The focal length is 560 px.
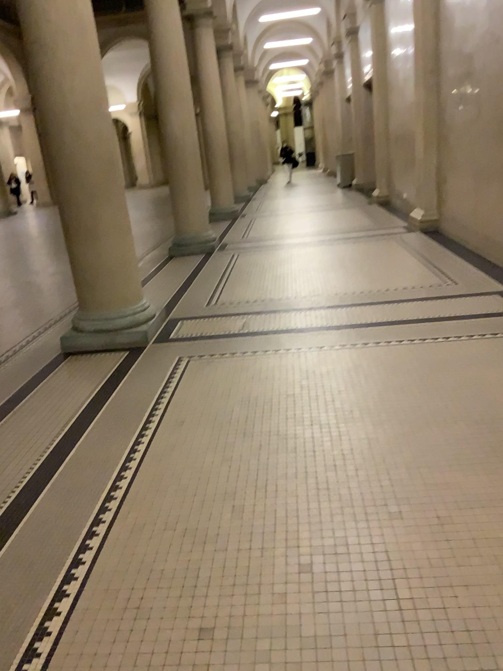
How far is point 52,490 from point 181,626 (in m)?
1.08

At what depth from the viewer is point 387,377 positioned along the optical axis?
3.38 metres

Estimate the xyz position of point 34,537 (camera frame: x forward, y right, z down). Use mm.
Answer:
(2238, -869, 840)

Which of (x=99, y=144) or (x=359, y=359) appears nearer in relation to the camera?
(x=359, y=359)

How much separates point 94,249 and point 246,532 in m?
2.94

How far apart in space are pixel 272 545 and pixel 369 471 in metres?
0.61

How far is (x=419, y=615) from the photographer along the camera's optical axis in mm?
1680

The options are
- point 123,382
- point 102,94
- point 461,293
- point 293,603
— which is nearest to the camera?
point 293,603

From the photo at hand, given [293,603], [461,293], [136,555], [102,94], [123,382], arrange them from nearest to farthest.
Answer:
[293,603] → [136,555] → [123,382] → [102,94] → [461,293]

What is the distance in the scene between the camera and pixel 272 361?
3.82 m

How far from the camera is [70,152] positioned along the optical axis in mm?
4199

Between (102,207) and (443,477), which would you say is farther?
(102,207)

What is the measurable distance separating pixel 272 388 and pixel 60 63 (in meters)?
2.78

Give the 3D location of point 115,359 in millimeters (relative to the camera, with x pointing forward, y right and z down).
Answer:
(4195, -1017, 233)

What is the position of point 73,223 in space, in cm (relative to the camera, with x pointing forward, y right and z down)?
(442, -140, -83)

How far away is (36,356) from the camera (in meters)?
4.41

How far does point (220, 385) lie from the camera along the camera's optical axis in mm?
3508

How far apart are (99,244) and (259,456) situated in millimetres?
2478

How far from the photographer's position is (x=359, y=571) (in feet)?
6.15

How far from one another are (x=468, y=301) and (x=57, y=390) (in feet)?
10.8

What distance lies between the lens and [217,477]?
8.29ft

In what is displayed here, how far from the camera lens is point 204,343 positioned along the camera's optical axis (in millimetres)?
4316

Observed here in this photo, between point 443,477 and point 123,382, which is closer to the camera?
point 443,477
